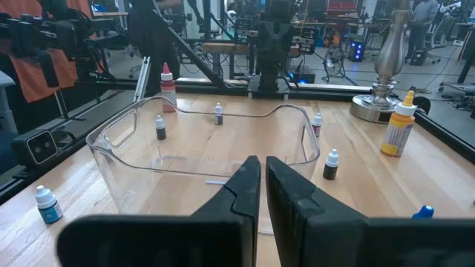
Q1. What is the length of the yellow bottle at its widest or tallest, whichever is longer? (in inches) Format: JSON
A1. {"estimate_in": 4.6}

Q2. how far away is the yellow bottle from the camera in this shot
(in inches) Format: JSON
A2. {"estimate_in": 16.1}

